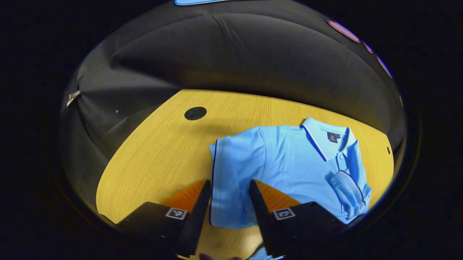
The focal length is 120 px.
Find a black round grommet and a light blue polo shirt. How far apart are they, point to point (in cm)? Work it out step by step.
Black round grommet: pixel (195, 113), depth ≈ 24.1 cm
Light blue polo shirt: pixel (297, 162), depth ≈ 15.3 cm
Offset across the image ≈ 20.6 cm
Depth offset = 24.1 − 15.3 = 8.8 cm
Distance = √(offset across the image² + depth offset²) = √(20.6² + 8.8²) = 22.4 cm
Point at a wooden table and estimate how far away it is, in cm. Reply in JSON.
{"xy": [158, 155], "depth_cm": 16.7}
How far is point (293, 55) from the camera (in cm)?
15.3
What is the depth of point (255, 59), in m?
0.19
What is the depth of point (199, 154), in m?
0.17
